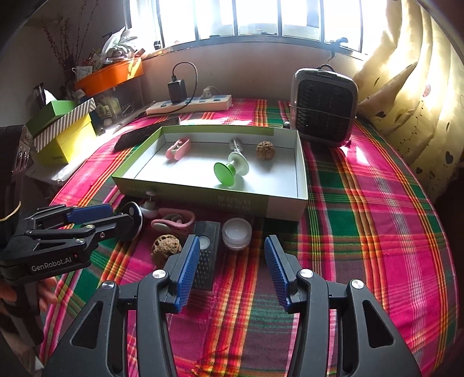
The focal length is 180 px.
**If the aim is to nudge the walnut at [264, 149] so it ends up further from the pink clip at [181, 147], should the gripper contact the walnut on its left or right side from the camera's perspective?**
Left

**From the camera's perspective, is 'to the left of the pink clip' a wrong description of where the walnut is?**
Yes

